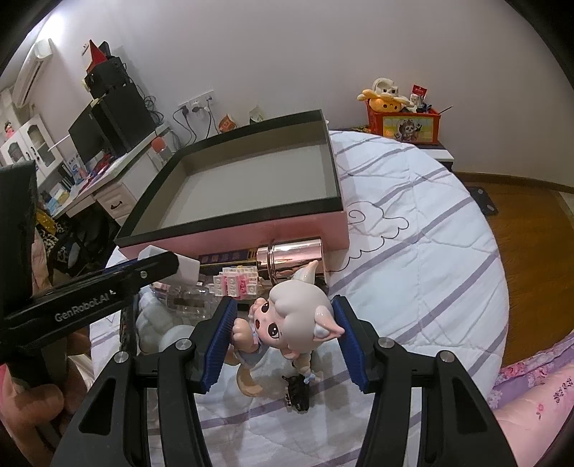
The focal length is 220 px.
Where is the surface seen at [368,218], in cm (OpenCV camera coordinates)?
(8.7, -2.8, 21.4)

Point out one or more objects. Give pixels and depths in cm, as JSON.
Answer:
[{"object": "pig-eared figurine", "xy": [287, 319], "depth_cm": 9.9}, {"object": "quilt", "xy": [431, 251], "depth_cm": 17.0}, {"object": "rose-gold cylinder", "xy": [294, 257], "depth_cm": 16.4}]

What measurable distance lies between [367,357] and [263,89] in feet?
4.01

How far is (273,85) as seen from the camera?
91.2 cm

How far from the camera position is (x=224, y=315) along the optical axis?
96 millimetres

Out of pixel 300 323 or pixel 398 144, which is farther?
pixel 398 144

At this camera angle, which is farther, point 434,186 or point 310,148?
point 310,148

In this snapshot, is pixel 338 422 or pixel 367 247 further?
pixel 367 247

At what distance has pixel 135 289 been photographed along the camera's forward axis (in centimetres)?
11.5

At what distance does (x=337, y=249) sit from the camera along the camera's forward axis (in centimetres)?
20.2

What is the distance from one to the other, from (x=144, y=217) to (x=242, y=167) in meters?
0.18

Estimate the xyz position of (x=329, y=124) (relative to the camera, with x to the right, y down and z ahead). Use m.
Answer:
(0.254, -0.659, 1.051)

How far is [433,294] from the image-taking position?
0.15 metres

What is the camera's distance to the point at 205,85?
91.9cm

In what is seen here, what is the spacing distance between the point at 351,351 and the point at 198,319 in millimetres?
143

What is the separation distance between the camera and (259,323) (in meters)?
0.11

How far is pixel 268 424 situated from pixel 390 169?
30.2 cm

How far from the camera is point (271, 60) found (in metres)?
0.80
